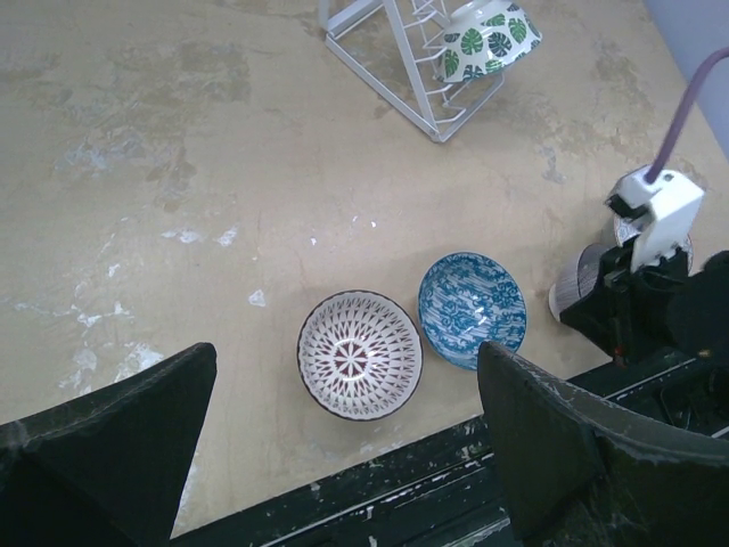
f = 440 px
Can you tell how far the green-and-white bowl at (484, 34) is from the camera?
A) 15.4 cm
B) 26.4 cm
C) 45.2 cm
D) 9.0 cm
C
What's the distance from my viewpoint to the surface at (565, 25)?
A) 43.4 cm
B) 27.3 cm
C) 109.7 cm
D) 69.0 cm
D
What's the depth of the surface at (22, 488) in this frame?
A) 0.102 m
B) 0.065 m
B
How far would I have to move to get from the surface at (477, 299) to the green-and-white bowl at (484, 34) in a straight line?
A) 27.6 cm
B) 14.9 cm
A
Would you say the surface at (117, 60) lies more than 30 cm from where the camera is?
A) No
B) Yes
B
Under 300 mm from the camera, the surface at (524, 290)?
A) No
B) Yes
A
